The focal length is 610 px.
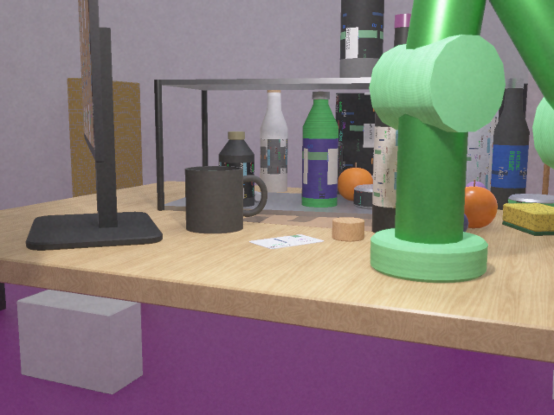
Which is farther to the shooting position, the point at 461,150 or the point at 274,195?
the point at 274,195

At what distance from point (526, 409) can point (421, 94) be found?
1.954 meters

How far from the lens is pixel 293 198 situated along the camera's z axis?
1.157 meters

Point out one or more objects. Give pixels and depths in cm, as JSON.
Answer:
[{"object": "mug", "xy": [218, 199], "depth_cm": 84.6}]

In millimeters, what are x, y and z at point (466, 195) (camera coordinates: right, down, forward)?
(274, -17, 877)

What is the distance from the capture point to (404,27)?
81.7 cm

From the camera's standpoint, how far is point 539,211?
2.808ft

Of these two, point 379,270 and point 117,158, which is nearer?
point 379,270

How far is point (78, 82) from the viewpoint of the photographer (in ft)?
9.425

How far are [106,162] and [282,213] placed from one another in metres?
0.312

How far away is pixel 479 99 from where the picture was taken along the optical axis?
0.596 meters

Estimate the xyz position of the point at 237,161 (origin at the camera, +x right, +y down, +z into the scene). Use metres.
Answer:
(-0.067, -0.079, 1.030)

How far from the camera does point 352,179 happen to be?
1.088 meters

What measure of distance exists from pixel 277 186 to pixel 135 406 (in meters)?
1.268

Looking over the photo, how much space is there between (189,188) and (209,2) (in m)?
3.125

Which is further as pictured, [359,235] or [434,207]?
[359,235]

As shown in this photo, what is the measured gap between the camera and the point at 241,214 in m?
0.876

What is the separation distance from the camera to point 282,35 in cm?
375.9
